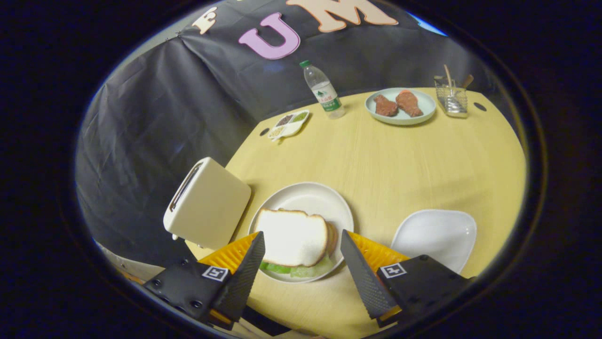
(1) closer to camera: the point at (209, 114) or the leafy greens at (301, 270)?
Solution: The leafy greens at (301, 270).
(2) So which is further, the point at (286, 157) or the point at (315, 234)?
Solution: The point at (286, 157).
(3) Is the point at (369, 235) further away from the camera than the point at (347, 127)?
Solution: No.
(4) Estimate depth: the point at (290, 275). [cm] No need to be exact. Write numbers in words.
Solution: Nineteen centimetres.
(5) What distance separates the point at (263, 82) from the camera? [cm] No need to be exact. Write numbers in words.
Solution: Sixty-three centimetres.
